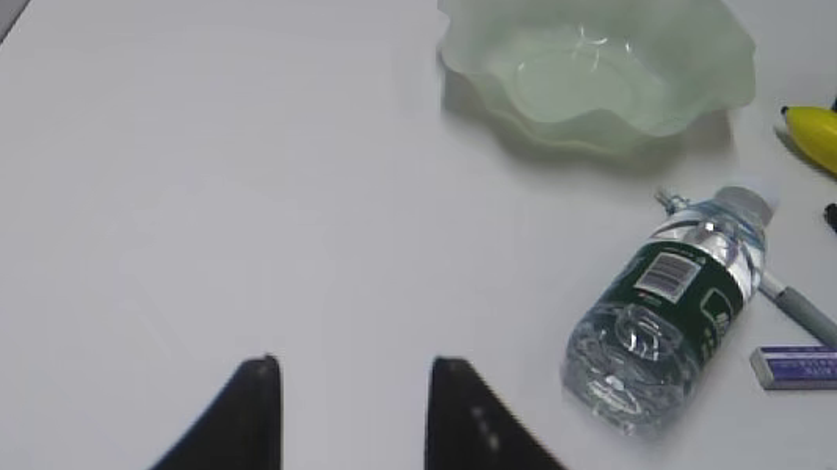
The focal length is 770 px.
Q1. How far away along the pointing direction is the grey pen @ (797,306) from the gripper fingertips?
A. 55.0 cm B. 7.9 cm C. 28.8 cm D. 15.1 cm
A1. C. 28.8 cm

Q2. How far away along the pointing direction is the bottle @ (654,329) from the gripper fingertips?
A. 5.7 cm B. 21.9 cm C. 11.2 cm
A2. B. 21.9 cm

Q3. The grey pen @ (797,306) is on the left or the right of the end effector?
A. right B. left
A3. A. right

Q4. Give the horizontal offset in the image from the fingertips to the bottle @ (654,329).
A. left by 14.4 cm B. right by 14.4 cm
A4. B. right by 14.4 cm

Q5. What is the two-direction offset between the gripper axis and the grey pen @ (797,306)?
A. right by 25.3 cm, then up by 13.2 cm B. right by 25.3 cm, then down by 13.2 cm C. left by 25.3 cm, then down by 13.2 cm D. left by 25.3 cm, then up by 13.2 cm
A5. B. right by 25.3 cm, then down by 13.2 cm

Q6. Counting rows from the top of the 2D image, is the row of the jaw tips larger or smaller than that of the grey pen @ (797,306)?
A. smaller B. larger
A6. B. larger

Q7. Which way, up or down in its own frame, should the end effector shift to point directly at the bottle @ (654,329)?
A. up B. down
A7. B. down

